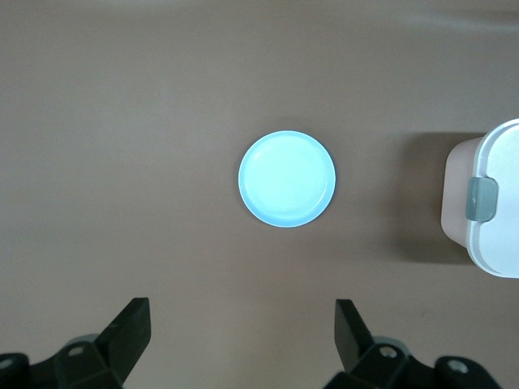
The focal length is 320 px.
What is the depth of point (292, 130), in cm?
60.9
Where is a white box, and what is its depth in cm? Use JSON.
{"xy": [496, 242], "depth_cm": 46.4}
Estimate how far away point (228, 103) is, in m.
0.608
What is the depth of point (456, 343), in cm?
64.3
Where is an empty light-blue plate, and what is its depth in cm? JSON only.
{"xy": [286, 179], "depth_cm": 61.3}
